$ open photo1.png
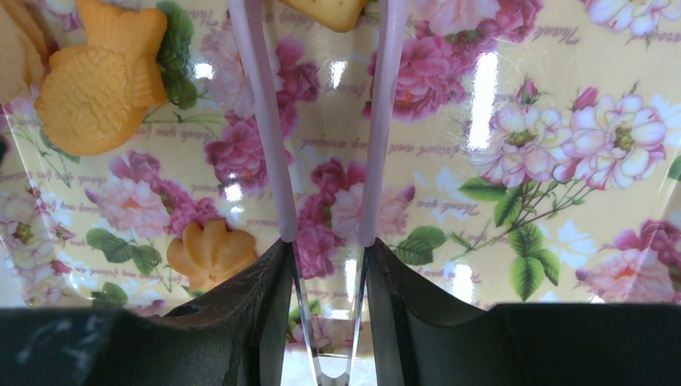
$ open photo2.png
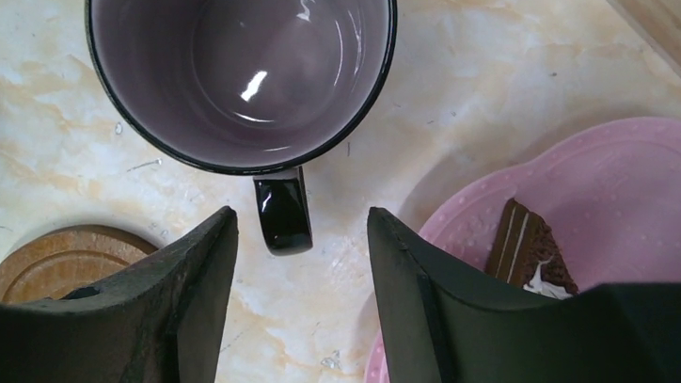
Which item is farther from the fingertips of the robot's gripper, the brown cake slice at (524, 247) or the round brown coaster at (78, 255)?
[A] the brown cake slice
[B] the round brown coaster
B

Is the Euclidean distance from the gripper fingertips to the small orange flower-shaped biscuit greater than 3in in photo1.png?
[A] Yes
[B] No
B

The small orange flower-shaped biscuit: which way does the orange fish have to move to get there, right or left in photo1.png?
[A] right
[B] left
A

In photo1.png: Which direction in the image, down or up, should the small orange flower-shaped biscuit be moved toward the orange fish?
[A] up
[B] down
A

